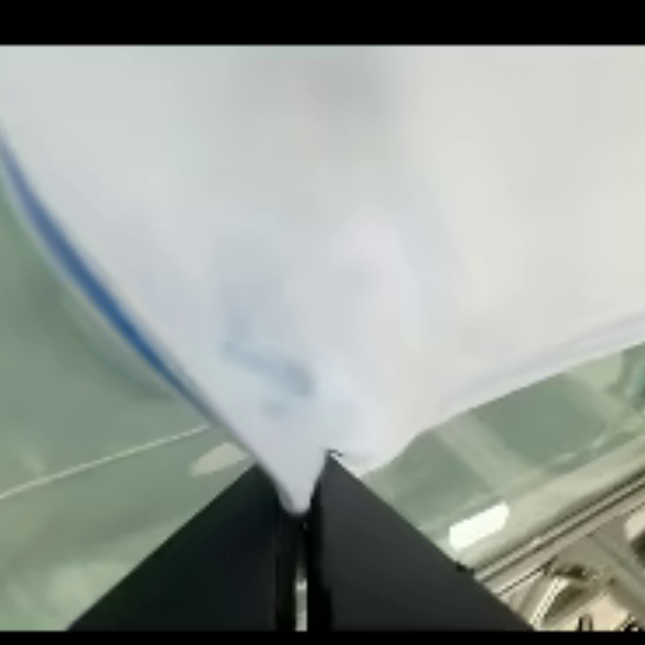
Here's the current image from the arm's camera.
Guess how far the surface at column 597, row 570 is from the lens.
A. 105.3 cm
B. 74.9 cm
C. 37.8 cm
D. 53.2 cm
D. 53.2 cm
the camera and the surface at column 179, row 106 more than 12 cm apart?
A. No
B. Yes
B. Yes
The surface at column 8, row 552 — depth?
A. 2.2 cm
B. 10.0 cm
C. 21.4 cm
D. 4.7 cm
C. 21.4 cm
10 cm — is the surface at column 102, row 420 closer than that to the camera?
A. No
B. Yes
A. No
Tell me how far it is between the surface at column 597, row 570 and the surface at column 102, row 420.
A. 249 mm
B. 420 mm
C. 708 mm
B. 420 mm
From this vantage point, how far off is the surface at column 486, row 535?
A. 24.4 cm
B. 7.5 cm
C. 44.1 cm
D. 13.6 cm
C. 44.1 cm
